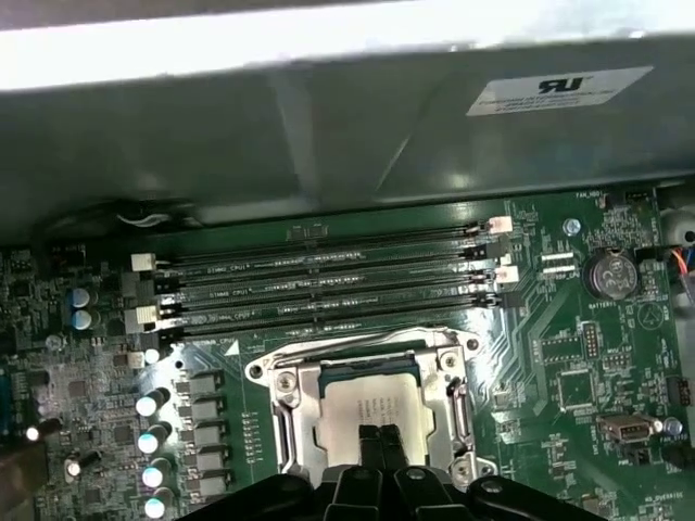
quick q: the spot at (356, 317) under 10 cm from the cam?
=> nope
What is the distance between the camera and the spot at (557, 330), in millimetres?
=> 191 mm
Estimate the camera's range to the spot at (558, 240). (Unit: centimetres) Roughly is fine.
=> 19 cm
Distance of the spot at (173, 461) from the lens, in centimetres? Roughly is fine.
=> 18 cm
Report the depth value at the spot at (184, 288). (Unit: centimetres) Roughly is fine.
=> 18 cm
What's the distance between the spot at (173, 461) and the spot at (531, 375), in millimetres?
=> 159 mm
